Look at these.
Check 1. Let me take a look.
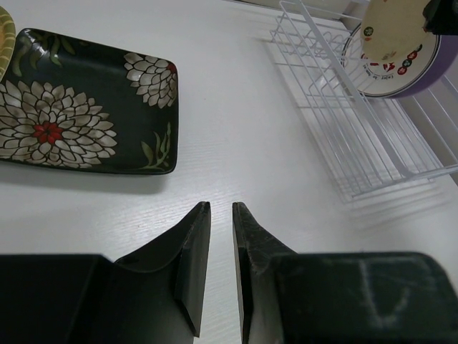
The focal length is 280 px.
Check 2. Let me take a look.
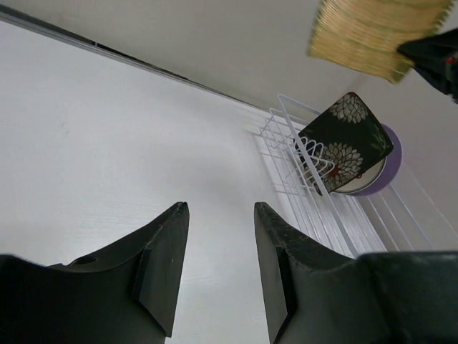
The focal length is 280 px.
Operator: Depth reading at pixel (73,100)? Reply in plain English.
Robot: 44.9 cm from the camera.
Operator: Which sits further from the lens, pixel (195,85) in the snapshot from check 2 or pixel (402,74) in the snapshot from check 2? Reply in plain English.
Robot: Farther: pixel (195,85) in the snapshot from check 2
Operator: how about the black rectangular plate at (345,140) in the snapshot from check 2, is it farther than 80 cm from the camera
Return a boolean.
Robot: False
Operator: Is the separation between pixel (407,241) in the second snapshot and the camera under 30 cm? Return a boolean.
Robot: False
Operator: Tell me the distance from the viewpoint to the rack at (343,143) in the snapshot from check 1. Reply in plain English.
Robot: The depth is 51.2 cm.
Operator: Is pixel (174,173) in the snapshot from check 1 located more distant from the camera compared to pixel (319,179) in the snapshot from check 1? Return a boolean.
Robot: False
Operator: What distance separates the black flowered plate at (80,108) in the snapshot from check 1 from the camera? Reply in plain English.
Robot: Around 32.9 cm.
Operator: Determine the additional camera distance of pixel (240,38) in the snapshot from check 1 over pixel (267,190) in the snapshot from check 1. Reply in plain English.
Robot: 15.0 cm behind.
